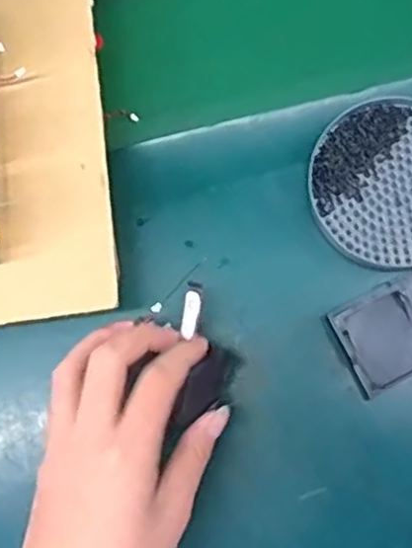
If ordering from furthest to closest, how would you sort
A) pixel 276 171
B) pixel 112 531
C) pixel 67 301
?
pixel 276 171 > pixel 67 301 > pixel 112 531

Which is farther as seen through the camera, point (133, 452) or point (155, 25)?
point (155, 25)

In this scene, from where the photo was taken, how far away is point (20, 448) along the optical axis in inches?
17.80

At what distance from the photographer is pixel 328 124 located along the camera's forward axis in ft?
1.454

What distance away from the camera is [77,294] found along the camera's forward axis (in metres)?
0.404

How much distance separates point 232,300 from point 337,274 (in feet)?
0.236

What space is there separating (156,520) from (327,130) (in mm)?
265

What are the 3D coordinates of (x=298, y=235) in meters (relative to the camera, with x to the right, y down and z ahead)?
(0.063, -0.026, 0.446)

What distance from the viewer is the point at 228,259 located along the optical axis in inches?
17.85

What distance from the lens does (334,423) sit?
1.402 ft

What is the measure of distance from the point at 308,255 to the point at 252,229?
0.043 m

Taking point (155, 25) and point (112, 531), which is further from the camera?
point (155, 25)

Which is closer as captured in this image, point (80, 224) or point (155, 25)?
point (80, 224)

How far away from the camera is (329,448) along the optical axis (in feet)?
1.394

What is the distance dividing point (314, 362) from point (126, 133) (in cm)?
20.8

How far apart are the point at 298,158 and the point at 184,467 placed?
214mm

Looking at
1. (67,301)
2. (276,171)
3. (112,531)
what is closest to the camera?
(112,531)

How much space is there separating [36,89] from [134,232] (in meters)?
0.113

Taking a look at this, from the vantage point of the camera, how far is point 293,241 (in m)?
0.447

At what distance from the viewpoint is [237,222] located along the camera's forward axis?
1.495ft

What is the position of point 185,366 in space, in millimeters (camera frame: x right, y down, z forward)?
(-11, 51, 373)

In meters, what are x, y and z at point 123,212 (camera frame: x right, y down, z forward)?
(-0.057, -0.042, 0.457)

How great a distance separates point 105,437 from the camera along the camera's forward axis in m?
0.335
